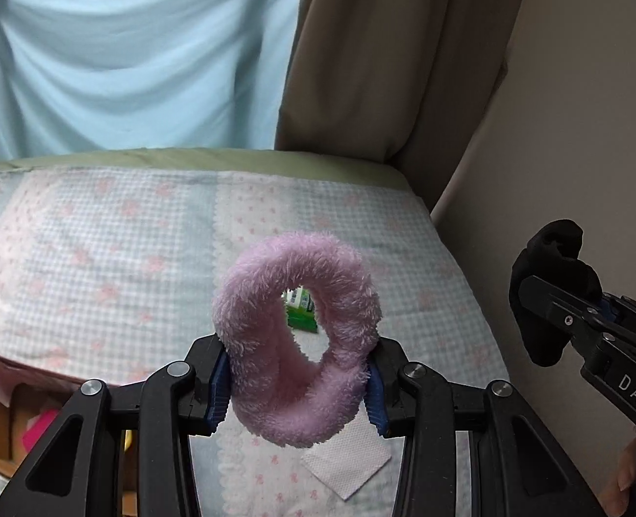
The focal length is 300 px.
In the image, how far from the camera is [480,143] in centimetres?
74.5

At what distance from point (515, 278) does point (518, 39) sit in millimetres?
806

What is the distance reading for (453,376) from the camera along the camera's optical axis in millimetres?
502

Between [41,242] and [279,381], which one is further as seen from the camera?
[41,242]

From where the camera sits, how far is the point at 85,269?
455 mm

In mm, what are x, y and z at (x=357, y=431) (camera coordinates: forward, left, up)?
(412, -65, -269)

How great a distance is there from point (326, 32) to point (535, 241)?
66.9 cm

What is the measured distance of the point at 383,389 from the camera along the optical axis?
0.258 ft

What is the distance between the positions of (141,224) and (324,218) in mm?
407

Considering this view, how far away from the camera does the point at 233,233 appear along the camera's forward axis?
0.599m

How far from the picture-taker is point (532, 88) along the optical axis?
1.707ft

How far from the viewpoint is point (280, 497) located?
32.6 centimetres

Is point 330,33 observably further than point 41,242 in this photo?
Yes

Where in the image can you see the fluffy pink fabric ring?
(297,343)

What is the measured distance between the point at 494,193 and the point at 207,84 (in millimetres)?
909

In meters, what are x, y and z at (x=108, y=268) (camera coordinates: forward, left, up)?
(0.472, 0.395, -0.026)

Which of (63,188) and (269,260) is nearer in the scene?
(269,260)

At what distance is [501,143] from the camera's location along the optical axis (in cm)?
66.6
